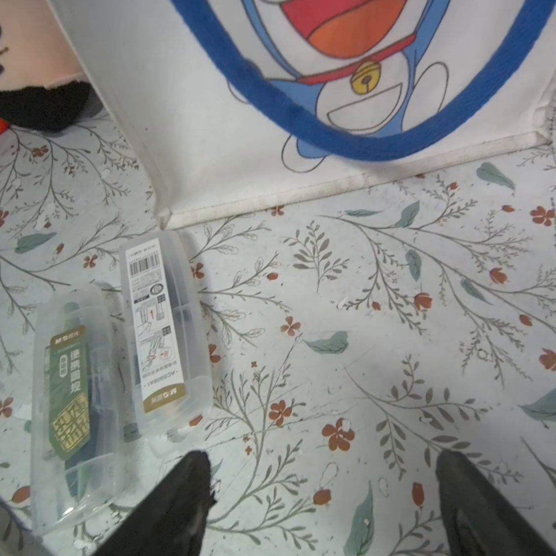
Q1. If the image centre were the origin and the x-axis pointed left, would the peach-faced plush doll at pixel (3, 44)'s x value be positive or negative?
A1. positive

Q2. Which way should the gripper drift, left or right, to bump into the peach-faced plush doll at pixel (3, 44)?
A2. left

